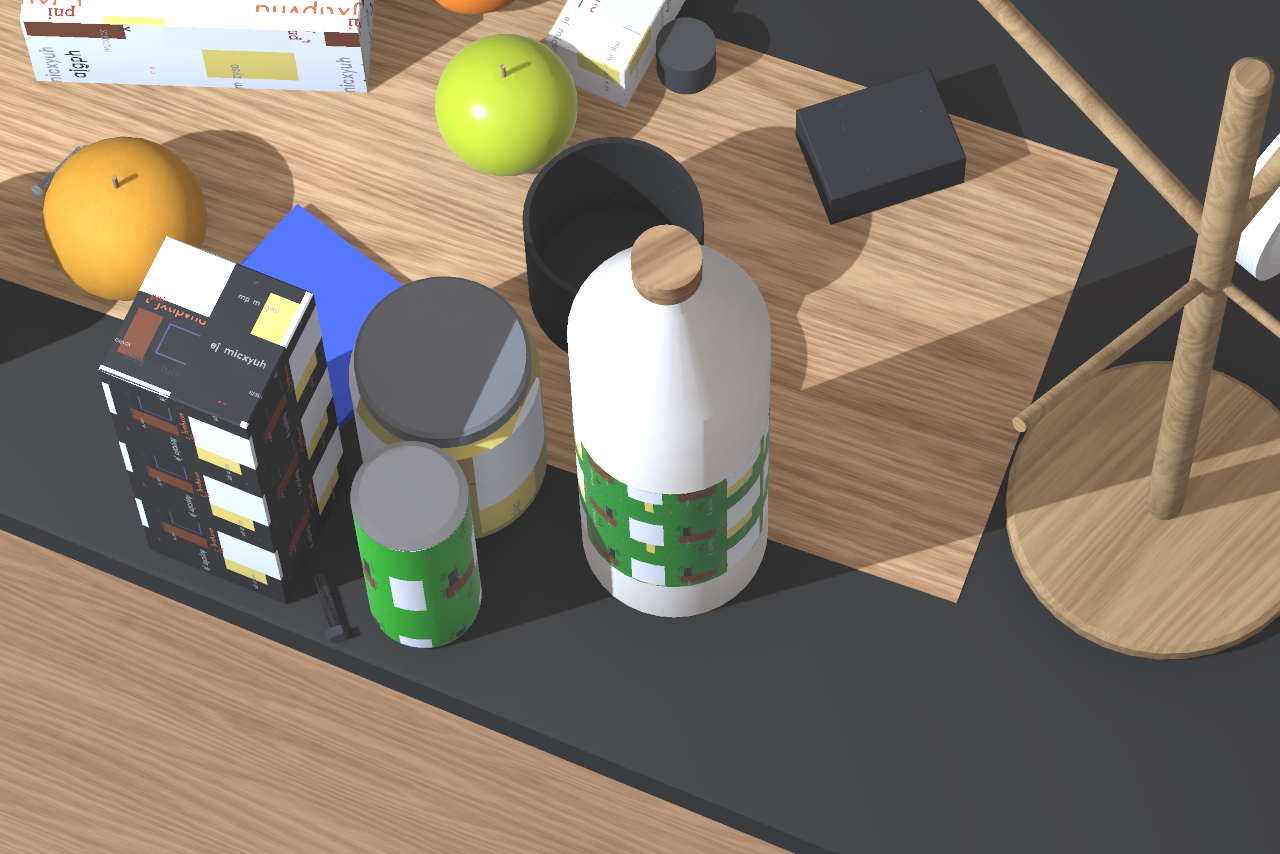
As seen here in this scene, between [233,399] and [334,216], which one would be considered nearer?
[233,399]

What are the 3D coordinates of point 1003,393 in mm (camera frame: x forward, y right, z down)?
(2473, 174, -16)

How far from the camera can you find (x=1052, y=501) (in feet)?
7.994

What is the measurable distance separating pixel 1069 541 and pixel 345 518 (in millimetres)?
342

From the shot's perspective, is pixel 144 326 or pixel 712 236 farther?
pixel 712 236

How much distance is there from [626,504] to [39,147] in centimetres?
40.0

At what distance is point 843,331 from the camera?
248.7 centimetres

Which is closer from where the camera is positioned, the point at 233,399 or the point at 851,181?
the point at 233,399

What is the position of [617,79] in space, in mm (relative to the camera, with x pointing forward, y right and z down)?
(2509, -11, -168)

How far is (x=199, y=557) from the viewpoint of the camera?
7.967ft

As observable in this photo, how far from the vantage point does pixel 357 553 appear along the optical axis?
2448 mm

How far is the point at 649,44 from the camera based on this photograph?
252.4cm

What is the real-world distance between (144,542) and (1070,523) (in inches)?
17.23

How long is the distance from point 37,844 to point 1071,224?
1.002 meters

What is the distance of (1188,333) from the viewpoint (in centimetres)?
223.7

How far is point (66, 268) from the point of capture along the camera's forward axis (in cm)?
246.0

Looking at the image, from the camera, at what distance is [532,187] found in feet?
7.985
